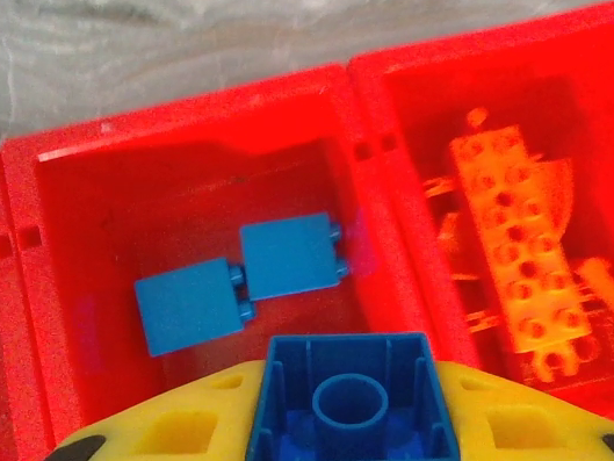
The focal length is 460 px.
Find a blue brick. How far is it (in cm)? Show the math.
Position in the image: (289, 259)
Endpoints: (243, 264), (335, 248)
Apparent size = √((335 − 243)² + (264 − 248)²) = 93 px
Actual size ≈ 3.9 cm
Distance from the camera = focal length × actual size / apparent size = 460 × 3.9 / 93 = 19.3 cm
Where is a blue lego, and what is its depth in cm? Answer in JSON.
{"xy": [369, 384], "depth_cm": 7.5}
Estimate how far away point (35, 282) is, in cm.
14.1
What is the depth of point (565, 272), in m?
0.191
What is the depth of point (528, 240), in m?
0.194
